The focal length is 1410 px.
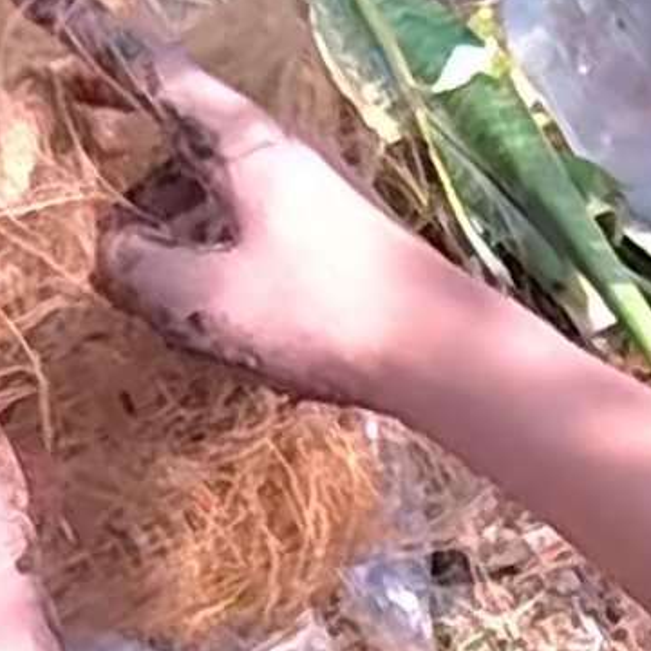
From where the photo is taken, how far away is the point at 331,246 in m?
0.382

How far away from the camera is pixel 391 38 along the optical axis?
62.5cm

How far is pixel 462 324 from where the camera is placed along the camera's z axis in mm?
368

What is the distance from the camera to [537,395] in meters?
0.354

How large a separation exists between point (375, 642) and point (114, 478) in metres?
0.128

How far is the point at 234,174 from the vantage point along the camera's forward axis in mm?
394

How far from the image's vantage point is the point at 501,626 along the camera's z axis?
0.592m

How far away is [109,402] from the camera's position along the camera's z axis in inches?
21.48

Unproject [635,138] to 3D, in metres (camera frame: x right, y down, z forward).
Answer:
(0.125, -0.076, 0.561)

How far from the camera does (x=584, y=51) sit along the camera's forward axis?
1.825 feet

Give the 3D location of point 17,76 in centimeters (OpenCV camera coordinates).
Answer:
(-8.8, -7.1, 41.7)

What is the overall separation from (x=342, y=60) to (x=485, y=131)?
0.074 m

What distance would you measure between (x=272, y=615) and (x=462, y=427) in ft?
0.613

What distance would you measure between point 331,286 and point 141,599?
8.31 inches

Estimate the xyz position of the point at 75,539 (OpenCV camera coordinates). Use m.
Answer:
(-0.092, 0.080, 0.538)

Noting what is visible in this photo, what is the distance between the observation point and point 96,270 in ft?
1.321
